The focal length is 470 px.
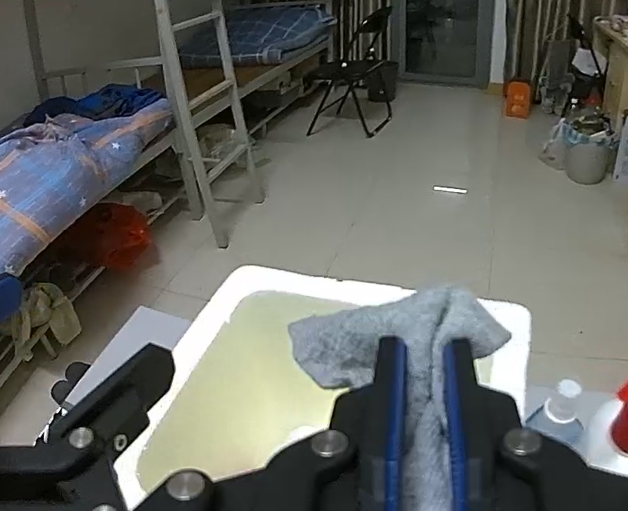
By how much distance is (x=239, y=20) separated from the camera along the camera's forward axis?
3.15 meters

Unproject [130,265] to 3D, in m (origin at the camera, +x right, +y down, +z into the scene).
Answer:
(-0.731, 0.046, 1.769)

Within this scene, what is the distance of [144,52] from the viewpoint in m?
2.79

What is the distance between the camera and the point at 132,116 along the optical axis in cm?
163.4

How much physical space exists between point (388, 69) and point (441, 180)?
126.3 cm

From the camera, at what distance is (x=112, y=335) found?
5.166 feet

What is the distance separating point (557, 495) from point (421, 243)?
1.83m

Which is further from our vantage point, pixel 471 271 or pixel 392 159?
pixel 392 159

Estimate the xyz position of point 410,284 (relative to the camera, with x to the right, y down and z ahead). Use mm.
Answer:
(341, 105, 1652)

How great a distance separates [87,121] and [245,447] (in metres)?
1.76

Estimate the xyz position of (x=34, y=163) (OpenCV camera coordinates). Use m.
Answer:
(-0.804, -0.236, 1.142)

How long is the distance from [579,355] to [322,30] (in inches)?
110.03

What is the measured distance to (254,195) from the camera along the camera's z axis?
227.1 centimetres

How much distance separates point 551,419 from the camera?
0.786ft

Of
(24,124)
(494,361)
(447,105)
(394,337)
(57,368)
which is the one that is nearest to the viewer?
(394,337)

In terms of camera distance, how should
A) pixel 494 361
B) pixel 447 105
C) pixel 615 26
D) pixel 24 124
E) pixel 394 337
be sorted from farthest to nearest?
pixel 447 105, pixel 615 26, pixel 24 124, pixel 494 361, pixel 394 337

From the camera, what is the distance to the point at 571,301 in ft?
4.81

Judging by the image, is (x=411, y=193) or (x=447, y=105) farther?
(x=447, y=105)

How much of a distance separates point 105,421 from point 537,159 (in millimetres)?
2648

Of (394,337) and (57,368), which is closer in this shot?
(394,337)

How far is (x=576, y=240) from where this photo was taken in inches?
68.37

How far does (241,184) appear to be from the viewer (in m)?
2.39

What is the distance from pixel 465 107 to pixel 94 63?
2.51m
